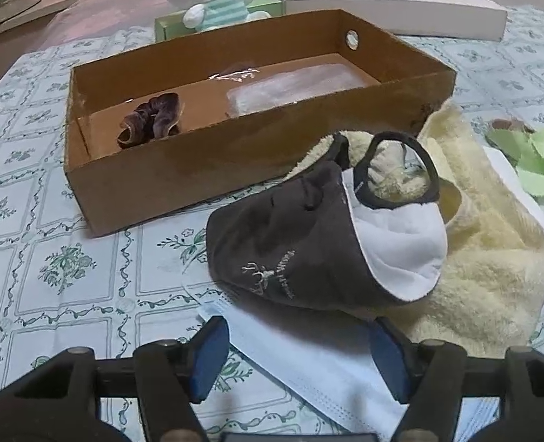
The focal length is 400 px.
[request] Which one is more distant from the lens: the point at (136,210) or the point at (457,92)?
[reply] The point at (457,92).
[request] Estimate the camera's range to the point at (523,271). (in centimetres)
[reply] 19.5 centimetres.
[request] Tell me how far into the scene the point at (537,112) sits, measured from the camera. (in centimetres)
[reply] 38.7 centimetres.
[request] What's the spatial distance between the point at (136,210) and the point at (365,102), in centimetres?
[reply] 19.4 centimetres.
